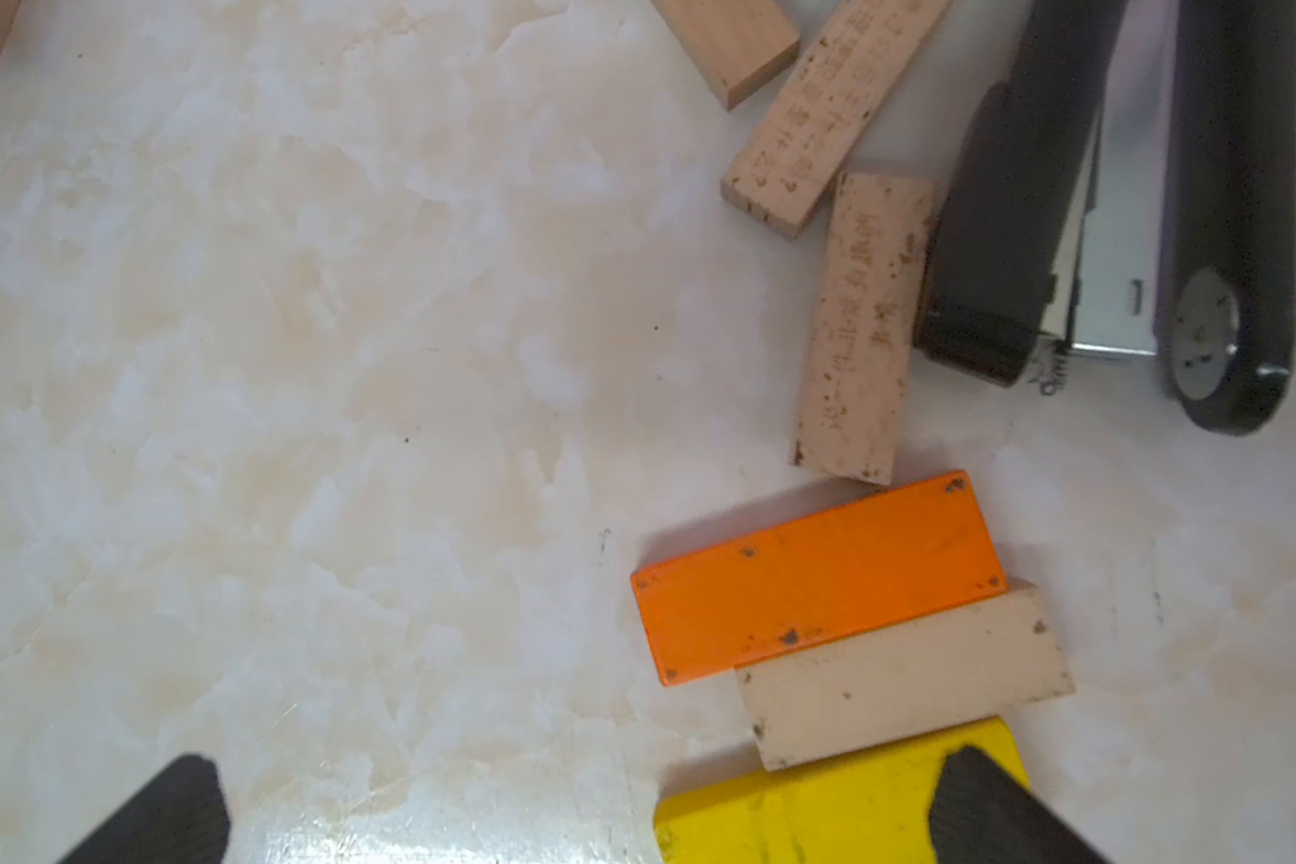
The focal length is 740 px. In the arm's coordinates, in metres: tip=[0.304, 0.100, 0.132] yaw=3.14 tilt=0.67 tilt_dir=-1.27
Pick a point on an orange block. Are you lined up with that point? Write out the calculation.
Orange block: pixel (812, 577)
Spot straight below the gripper: (660, 647)
Error right in the picture ≈ 0.039 m
Error up in the picture ≈ 0.018 m
Picture right, in the arm's axes = (cos(yaw), sin(yaw)) = (cos(3.14), sin(3.14)) = (-1.000, 0.002)
Picture up, in the arm's axes = (-sin(yaw), cos(yaw)) = (-0.002, -1.000)
Move = error right × picture right + error up × picture up = 0.039 × (-1.000, 0.002) + 0.018 × (-0.002, -1.000) = (-0.039, -0.018) m
Target = tip + move = (0.304, 0.100) + (-0.039, -0.018) = (0.265, 0.082) m
Distance to move = √((-0.039)² + (-0.018)²) = 0.043 m
Lined up (within 0.02 m)? 0.043 ≥ 0.02, so no
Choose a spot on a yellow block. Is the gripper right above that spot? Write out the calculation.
Yellow block: pixel (799, 838)
Spot straight below the gripper: (660, 647)
Error right in the picture ≈ 0.034 m
Error up in the picture ≈ -0.041 m
Picture right, in the arm's axes = (cos(yaw), sin(yaw)) = (cos(3.14), sin(3.14)) = (-1.000, 0.002)
Picture up, in the arm's axes = (-sin(yaw), cos(yaw)) = (-0.002, -1.000)
Move = error right × picture right + error up × picture up = 0.034 × (-1.000, 0.002) + (-0.041) × (-0.002, -1.000) = (-0.034, 0.041) m
Target = tip + move = (0.304, 0.100) + (-0.034, 0.041) = (0.270, 0.141) m
Distance to move = √((-0.034)² + 0.041²) = 0.053 m
Lined up (within 0.02 m)? 0.053 ≥ 0.02, so no
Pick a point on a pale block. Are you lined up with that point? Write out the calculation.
Pale block: pixel (908, 682)
Spot straight below the gripper: (660, 647)
Error right in the picture ≈ 0.061 m
Error up in the picture ≈ -0.005 m
Picture right, in the arm's axes = (cos(yaw), sin(yaw)) = (cos(3.14), sin(3.14)) = (-1.000, 0.002)
Picture up, in the arm's axes = (-sin(yaw), cos(yaw)) = (-0.002, -1.000)
Move = error right × picture right + error up × picture up = 0.061 × (-1.000, 0.002) + (-0.005) × (-0.002, -1.000) = (-0.061, 0.005) m
Target = tip + move = (0.304, 0.100) + (-0.061, 0.005) = (0.243, 0.105) m
Distance to move = √((-0.061)² + 0.005²) = 0.061 m
Lined up (within 0.02 m)? 0.061 ≥ 0.02, so no
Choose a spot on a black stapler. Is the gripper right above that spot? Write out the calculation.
Black stapler: pixel (1164, 88)
Spot straight below the gripper: (660, 647)
Error right in the picture ≈ 0.123 m
Error up in the picture ≈ 0.126 m
Picture right, in the arm's axes = (cos(yaw), sin(yaw)) = (cos(3.14), sin(3.14)) = (-1.000, 0.002)
Picture up, in the arm's axes = (-sin(yaw), cos(yaw)) = (-0.002, -1.000)
Move = error right × picture right + error up × picture up = 0.123 × (-1.000, 0.002) + 0.126 × (-0.002, -1.000) = (-0.123, -0.126) m
Target = tip + move = (0.304, 0.100) + (-0.123, -0.126) = (0.181, -0.026) m
Distance to move = √((-0.123)² + (-0.126)²) = 0.176 m
Lined up (within 0.02 m)? 0.176 ≥ 0.02, so no
